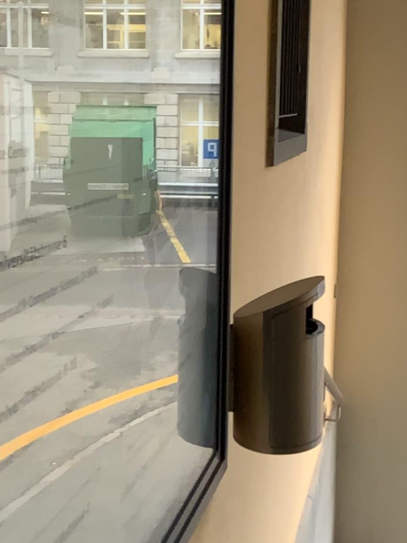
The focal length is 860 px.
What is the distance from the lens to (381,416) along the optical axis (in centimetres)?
417

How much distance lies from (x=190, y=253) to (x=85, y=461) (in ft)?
1.50

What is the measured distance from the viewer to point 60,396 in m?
0.86

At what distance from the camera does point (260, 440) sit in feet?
5.53

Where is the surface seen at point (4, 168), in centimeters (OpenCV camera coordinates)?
(-16, -8, 71)

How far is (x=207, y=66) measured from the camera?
1296 millimetres

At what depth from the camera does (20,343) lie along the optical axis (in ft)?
2.50

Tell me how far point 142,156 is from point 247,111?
2.73ft

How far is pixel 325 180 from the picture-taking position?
9.86ft

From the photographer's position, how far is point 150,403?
116cm

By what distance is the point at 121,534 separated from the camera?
3.47 ft

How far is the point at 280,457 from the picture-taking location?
2.41m

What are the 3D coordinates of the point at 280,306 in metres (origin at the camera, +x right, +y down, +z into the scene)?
(0.15, 0.07, 1.63)

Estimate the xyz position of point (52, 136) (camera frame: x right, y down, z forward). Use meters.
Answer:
(-0.14, -0.13, 0.79)
